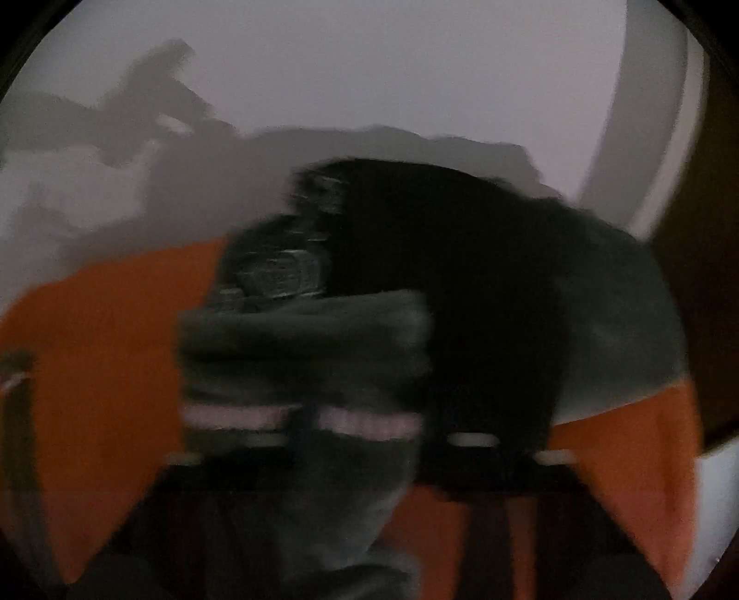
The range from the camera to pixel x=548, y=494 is 6.0 centimetres.
